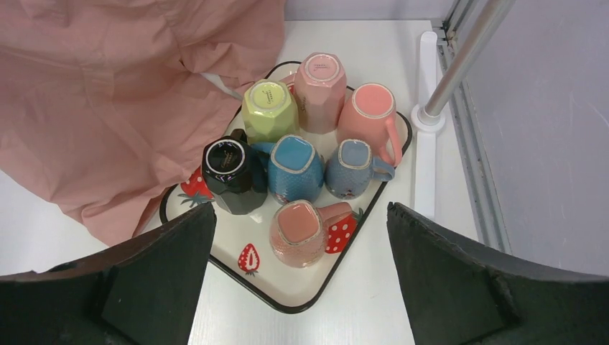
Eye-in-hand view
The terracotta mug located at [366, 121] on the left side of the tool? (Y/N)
N.
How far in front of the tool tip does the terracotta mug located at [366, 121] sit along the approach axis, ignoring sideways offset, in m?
Approx. 0.231 m.
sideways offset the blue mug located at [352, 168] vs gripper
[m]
0.064 m to the right.
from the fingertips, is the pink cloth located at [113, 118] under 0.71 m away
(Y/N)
Y.
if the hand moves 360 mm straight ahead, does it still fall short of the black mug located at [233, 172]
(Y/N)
N.
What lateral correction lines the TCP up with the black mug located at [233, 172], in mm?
80 mm to the left.
